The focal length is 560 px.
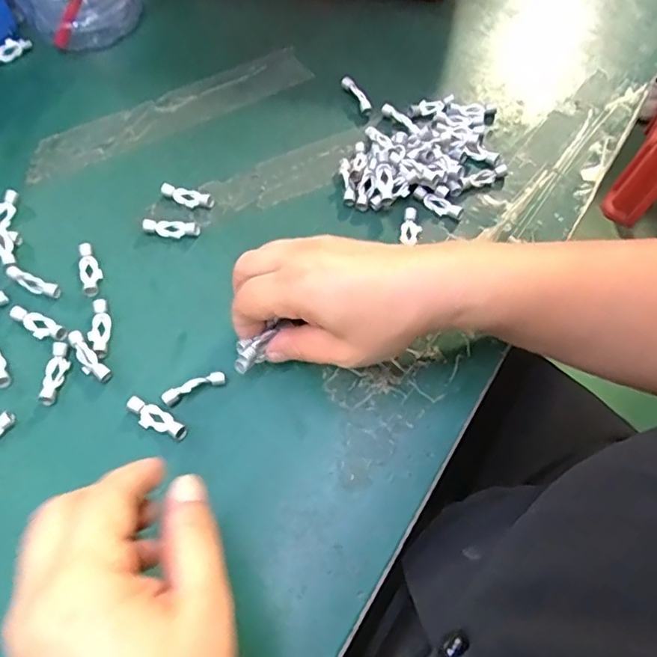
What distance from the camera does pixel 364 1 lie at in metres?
0.487

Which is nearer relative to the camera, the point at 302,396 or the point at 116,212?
the point at 302,396

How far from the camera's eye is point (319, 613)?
0.275 m

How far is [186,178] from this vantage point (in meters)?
0.401

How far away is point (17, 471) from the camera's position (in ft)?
1.012

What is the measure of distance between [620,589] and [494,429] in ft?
1.759

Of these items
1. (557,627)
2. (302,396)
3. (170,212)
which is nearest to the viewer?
(557,627)

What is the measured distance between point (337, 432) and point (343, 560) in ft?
0.224

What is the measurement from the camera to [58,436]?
319mm

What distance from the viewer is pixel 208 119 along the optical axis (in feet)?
1.410

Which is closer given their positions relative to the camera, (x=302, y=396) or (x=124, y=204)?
(x=302, y=396)

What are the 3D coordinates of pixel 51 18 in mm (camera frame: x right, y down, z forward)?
(-228, -255, 459)

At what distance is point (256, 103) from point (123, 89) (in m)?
0.112

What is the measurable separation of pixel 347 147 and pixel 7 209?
0.245m

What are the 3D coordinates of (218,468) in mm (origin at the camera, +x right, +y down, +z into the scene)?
(-61, 77, 308)

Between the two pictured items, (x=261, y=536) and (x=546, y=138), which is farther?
(x=546, y=138)

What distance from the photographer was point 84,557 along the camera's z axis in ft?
0.625

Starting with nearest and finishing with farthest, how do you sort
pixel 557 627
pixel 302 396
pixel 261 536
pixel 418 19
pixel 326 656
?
pixel 557 627 → pixel 326 656 → pixel 261 536 → pixel 302 396 → pixel 418 19

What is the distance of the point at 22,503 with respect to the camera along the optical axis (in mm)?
299

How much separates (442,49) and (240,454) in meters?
0.372

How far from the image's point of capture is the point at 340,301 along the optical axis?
10.80 inches

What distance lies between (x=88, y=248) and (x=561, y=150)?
34.7 centimetres

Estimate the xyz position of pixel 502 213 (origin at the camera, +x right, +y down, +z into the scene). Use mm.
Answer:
(121, -80, 389)
